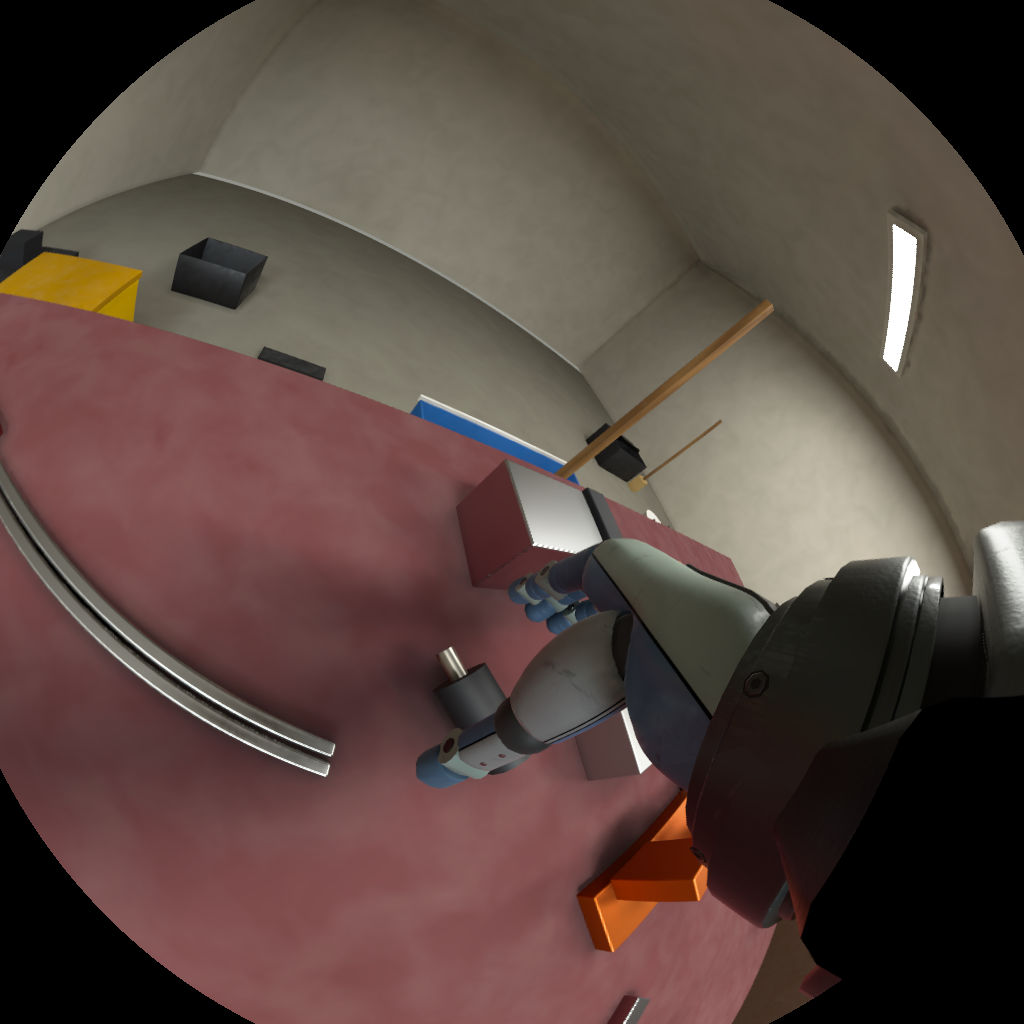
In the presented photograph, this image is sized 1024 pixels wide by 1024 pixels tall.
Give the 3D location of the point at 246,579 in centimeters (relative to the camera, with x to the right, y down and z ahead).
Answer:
(-14.1, 3.6, 14.3)

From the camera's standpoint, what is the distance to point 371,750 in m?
0.14

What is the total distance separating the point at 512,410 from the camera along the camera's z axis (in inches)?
105.84

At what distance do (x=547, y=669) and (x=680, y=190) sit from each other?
216.53 inches

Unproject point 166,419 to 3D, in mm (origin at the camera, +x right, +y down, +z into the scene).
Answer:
(-224, -60, 138)

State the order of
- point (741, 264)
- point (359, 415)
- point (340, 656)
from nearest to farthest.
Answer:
point (340, 656) < point (359, 415) < point (741, 264)

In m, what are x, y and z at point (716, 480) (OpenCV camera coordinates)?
(2.662, -0.410, 3.943)

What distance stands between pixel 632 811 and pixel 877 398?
4.78 m

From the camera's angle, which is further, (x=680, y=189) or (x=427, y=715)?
(x=680, y=189)

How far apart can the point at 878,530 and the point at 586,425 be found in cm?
381.0

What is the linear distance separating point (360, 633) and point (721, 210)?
5.02m

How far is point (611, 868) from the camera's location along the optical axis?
157 millimetres

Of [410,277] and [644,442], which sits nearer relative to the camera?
[410,277]

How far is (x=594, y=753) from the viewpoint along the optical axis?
214mm

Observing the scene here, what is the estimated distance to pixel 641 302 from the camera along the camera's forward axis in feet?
16.78

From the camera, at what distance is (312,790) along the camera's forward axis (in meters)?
0.10

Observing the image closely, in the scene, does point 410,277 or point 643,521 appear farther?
point 410,277

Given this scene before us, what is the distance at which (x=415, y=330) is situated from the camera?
2371 millimetres

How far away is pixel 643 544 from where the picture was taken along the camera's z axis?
10.4 centimetres

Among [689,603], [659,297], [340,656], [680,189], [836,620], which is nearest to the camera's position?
[836,620]

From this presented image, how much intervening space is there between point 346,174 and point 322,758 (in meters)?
5.22

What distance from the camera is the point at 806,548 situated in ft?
9.61

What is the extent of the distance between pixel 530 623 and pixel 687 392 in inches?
205.84
